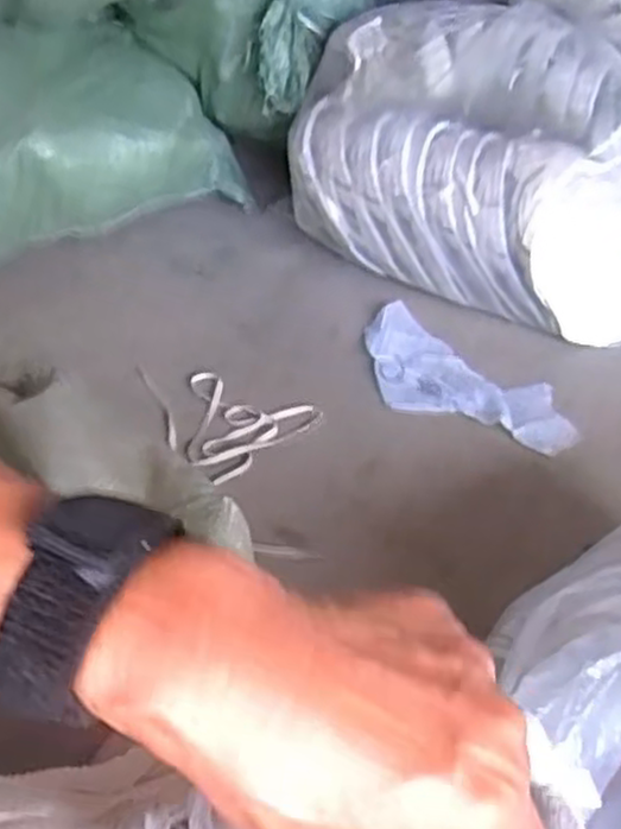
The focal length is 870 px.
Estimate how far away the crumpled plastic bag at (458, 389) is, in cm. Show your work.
Endpoints: (366, 328), (575, 444)
True size ≈ 28.0 cm
Size in the image = √((575 − 366)² + (444 − 328)²) = 239 px
Depth = focal length × true size / size in the image = 870 × 28.0 / 239 = 101.9 cm
